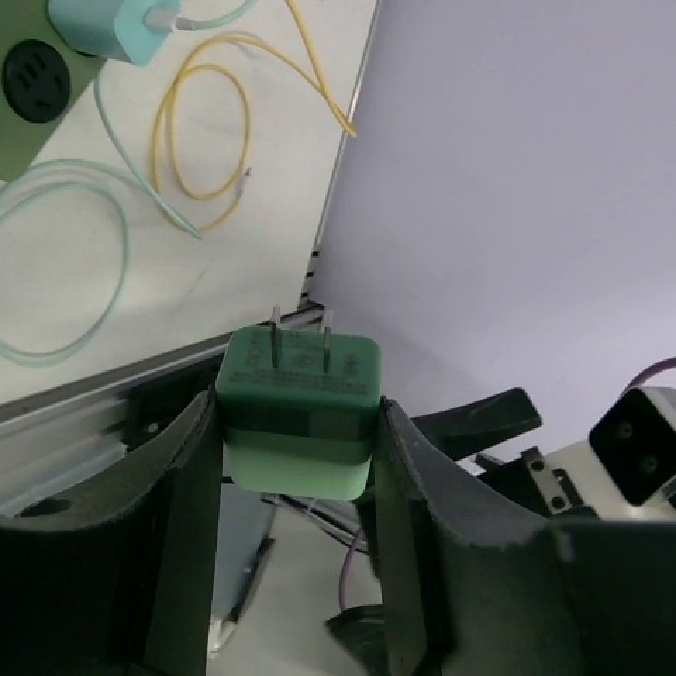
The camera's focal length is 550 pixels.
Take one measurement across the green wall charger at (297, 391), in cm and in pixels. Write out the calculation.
Actual span ≈ 4.8 cm
Edge pixels: (286, 493), (305, 330)
Span in pixels = sqrt((305 - 286)^2 + (493 - 330)^2) = 164 px
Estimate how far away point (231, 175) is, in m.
0.484
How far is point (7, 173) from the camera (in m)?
0.265
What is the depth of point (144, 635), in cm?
6.9
